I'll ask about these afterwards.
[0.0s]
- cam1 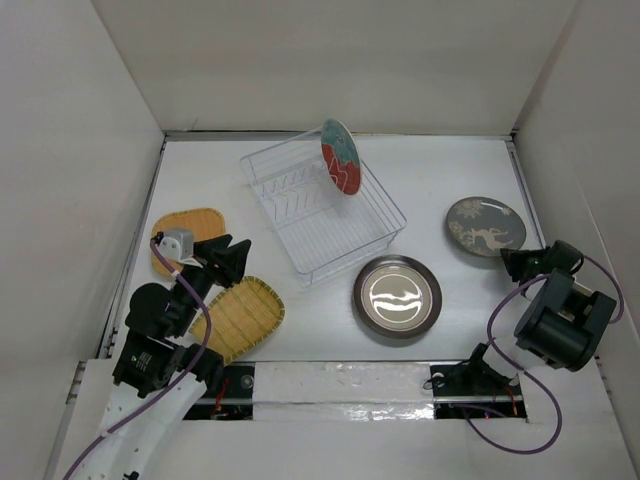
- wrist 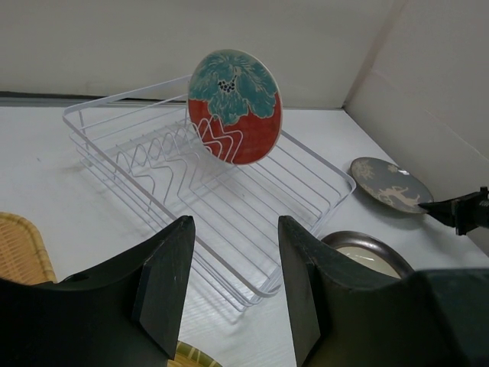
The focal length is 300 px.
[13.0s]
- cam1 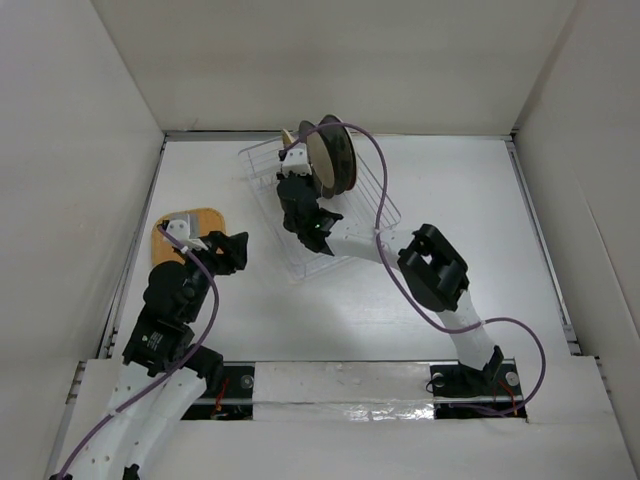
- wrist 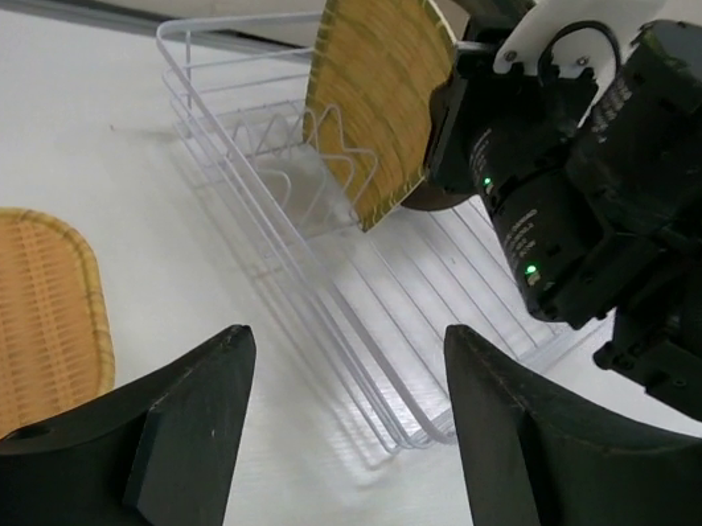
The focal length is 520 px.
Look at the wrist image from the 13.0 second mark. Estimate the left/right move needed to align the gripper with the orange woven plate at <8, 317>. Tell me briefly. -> Looks like 0.245 metres to the left.
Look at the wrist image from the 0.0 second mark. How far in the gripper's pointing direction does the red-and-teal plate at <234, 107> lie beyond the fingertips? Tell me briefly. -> The red-and-teal plate at <234, 107> is 0.380 metres ahead.
